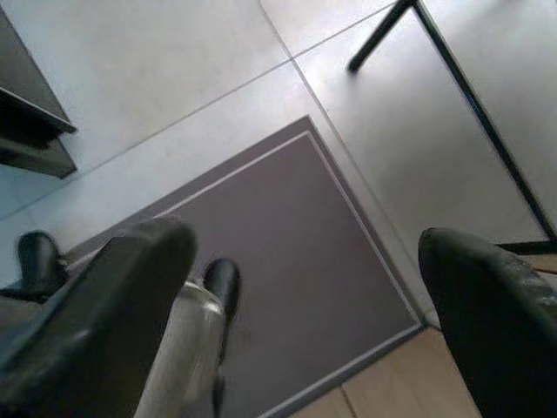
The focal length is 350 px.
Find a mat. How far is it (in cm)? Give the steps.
Position in the image: (287, 261)
Opposite edges: (188, 183), (312, 401)
Size in the image = √((312 - 188)² + (401 - 183)²) = 251 px
True size ≈ 46.8 cm
Depth = focal length · true size / size in the image = 350 · 46.8 / 251 = 65.3 cm
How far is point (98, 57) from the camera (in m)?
0.666
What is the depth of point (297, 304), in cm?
66.6
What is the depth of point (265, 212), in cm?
67.2
